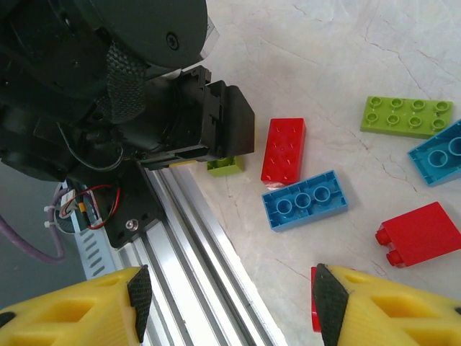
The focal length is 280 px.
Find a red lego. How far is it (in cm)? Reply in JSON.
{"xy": [283, 150], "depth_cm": 25.7}
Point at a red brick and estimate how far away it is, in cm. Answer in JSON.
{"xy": [418, 233], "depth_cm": 18.6}
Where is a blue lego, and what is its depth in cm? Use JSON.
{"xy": [306, 200], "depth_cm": 23.6}
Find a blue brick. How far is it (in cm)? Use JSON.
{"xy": [439, 151], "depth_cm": 21.1}
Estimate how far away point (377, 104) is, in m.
0.24
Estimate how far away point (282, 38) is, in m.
0.33
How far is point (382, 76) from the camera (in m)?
0.27
